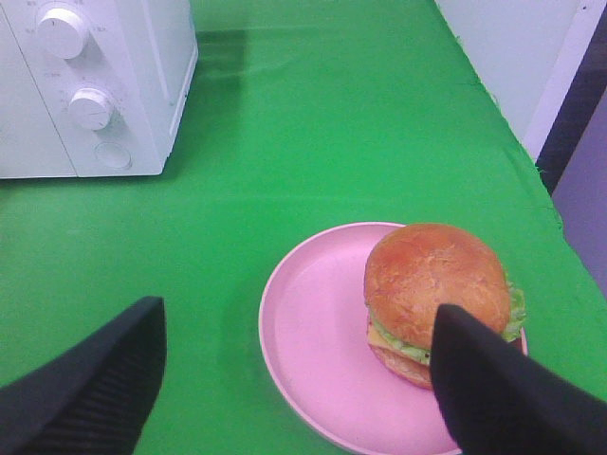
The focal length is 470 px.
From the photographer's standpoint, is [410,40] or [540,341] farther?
[410,40]

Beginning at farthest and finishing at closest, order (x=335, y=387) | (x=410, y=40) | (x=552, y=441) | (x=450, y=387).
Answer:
1. (x=410, y=40)
2. (x=335, y=387)
3. (x=450, y=387)
4. (x=552, y=441)

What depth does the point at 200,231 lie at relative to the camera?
1.609 ft

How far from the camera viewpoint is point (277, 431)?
1.132 feet

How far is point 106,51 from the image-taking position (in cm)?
42.9

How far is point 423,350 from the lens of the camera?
330 millimetres

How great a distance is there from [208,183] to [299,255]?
0.560ft

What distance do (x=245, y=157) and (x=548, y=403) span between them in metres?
0.522

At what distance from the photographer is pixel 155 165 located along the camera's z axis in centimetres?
52.6

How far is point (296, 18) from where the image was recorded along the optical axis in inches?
33.78

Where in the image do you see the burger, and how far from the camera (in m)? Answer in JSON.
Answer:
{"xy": [432, 289], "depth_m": 0.321}

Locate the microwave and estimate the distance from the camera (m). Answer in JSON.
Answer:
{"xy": [95, 85], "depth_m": 0.452}

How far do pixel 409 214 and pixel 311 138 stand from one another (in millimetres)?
172

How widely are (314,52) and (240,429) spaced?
0.593 metres

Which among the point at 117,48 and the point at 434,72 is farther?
the point at 434,72

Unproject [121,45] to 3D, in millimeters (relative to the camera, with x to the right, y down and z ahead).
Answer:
(-162, -147, 426)

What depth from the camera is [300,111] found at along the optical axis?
2.129 feet

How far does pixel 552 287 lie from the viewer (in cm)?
43.5

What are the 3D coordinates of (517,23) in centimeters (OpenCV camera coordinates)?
(26.5, -23.3, 59.5)

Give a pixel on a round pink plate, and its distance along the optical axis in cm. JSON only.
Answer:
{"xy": [308, 352], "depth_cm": 37.9}
